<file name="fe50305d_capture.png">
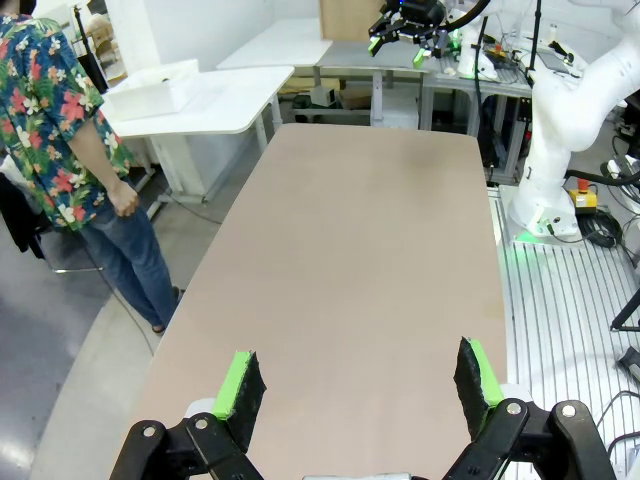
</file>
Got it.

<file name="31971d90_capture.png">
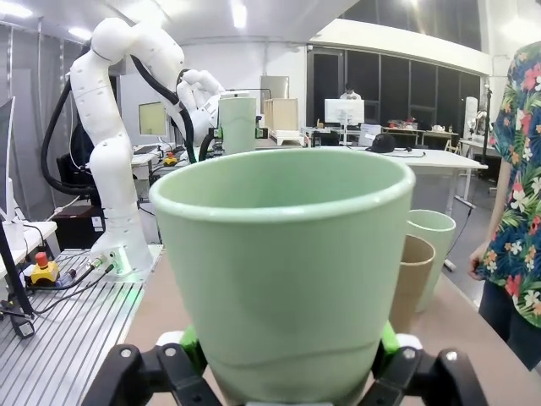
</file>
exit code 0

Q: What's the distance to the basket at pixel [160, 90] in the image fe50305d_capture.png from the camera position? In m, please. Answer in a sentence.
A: The camera is 1.23 m from the basket at pixel [160, 90] in the image fe50305d_capture.png.
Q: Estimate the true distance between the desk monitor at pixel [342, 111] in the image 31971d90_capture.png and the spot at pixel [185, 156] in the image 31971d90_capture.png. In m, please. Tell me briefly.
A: Roughly 3.77 m in a straight line.
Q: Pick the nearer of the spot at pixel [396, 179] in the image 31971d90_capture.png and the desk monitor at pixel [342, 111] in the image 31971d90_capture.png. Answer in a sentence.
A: The closer one is the spot at pixel [396, 179] in the image 31971d90_capture.png.
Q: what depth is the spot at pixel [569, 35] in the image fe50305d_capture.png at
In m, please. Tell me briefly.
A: Somewhere near 2.32 m.
